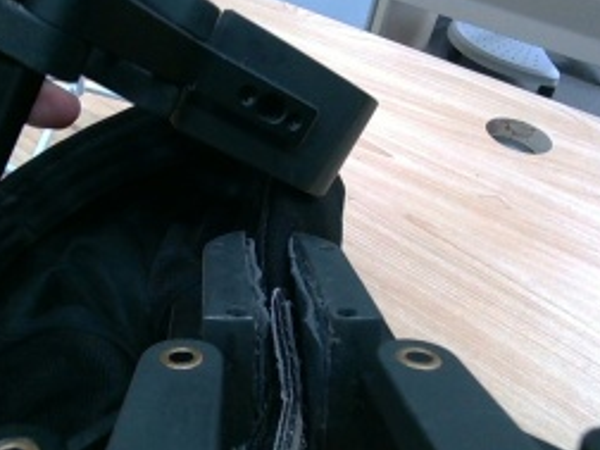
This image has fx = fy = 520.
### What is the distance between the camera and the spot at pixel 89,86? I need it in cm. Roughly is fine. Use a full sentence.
Measured from the camera, the spot at pixel 89,86 is 38 cm away.

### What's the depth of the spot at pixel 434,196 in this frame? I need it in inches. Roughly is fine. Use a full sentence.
The camera is separated from the spot at pixel 434,196 by 14 in.

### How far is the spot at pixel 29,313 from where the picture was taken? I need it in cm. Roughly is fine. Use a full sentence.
The spot at pixel 29,313 sits 15 cm from the camera.

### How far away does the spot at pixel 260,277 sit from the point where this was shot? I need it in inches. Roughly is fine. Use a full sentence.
The distance from the camera to the spot at pixel 260,277 is 4 in.

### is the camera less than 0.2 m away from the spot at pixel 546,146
no

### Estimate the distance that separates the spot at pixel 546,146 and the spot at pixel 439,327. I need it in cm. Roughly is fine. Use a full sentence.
The vector from the spot at pixel 546,146 to the spot at pixel 439,327 has a length of 23 cm.

